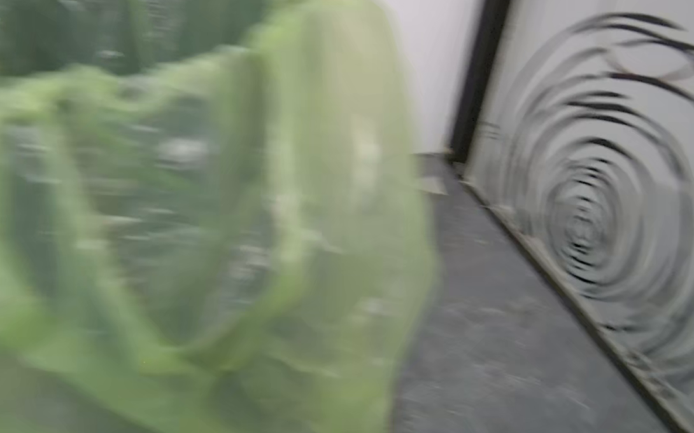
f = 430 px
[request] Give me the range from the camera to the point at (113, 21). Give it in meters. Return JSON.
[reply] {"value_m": 0.246}
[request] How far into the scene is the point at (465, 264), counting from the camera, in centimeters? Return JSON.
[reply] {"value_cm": 44.6}
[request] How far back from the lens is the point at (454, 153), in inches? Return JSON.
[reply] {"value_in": 25.3}
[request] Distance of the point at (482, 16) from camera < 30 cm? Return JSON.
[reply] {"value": false}
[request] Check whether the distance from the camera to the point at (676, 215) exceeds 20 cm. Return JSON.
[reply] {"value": true}
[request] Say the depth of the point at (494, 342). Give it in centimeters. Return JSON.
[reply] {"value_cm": 37.1}
